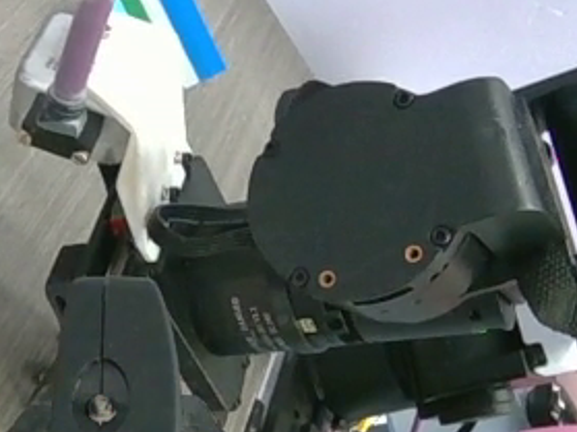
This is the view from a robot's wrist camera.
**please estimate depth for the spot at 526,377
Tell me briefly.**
19.7 inches, roughly.

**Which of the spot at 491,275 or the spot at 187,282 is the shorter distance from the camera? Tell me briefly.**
The spot at 491,275 is in front.

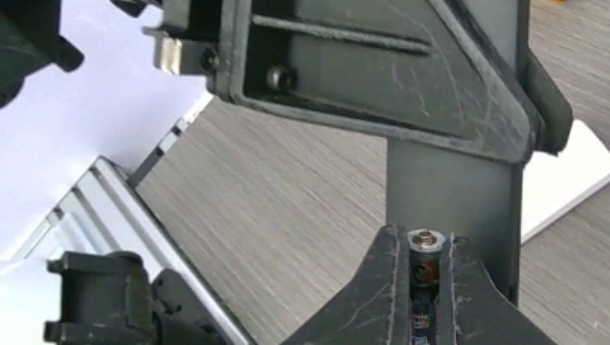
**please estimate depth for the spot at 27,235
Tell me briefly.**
31.5 inches, roughly.

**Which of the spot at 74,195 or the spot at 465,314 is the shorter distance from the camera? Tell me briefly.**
The spot at 465,314 is in front.

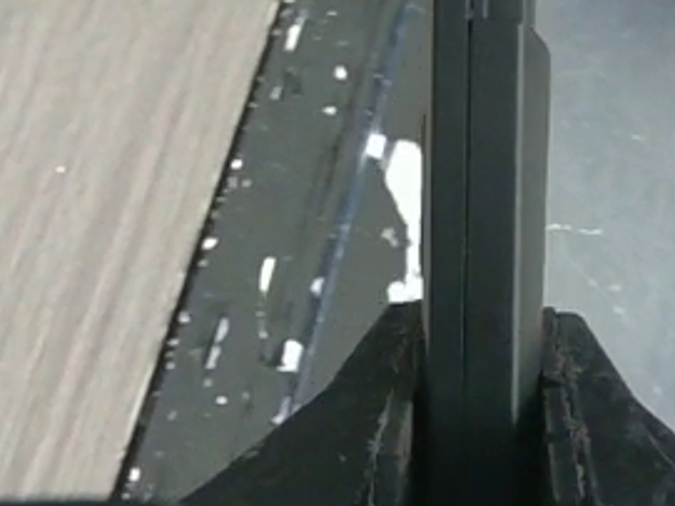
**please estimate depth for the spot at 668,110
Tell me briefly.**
25.9 inches, roughly.

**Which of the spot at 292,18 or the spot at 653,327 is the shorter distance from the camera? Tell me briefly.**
The spot at 292,18 is in front.

